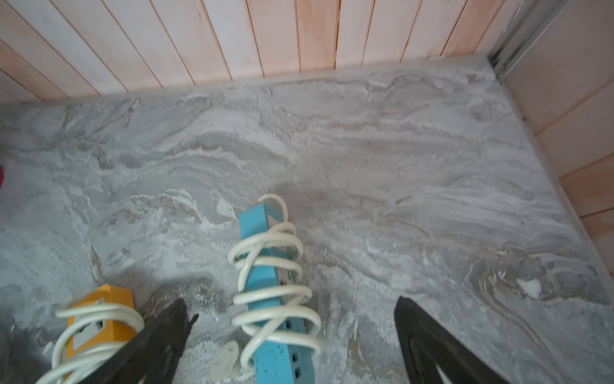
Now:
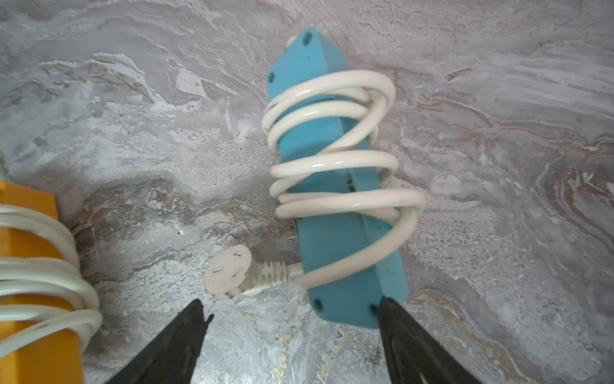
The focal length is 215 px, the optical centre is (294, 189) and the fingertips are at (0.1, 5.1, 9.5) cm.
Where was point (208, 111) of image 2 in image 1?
[237, 228]
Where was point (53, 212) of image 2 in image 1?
[131, 303]
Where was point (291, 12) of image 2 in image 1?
[291, 160]
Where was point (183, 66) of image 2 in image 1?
[221, 197]
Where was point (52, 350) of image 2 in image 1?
out of view
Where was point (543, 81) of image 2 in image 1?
[461, 204]
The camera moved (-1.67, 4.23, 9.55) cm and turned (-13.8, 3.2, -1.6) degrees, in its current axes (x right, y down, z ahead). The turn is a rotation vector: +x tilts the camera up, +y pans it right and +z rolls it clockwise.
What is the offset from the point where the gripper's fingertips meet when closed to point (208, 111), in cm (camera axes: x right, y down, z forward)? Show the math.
Match in image 1: (237, 228)
Lens distortion: small, but non-square pixels can throw off triangulation
Depth by eye ≈ 19.4 cm
Right of the camera ≈ -7.7 cm
Down from the camera ≈ -6.6 cm
Offset = (right, down, depth) - fingertips = (-7.7, -6.6, 19.4) - (0.1, 5.1, 9.5) = (-7.8, -11.7, 9.9) cm
If I closed now, would that point be between the fingertips? no
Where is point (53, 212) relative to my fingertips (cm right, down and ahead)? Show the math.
Match in image 1: (131, 303)
Lens distortion: small
Corrected for the turn = (131, 303) rotated by (13.8, -3.2, 1.6) degrees = (125, 242)
Shift in x = 125 - 53 = 72 px
Pixels from centre = 125 - 294 = -169 px
Depth = (focal length × move right - pixels from centre × move ahead) / shift = (215 × (-1.67) - (-169) × 9.55) / 72 = (-359.05 - (-1613.95)) / 72 = 1254.9 / 72 = 17.4 cm
Right of the camera ≈ -19.6 cm
Down from the camera ≈ 1.7 cm
Offset = (right, down, depth) - fingertips = (-19.6, 1.7, 17.4) - (0.1, 5.1, 9.5) = (-19.7, -3.4, 7.9) cm
If I closed now, would that point be between the fingertips? no
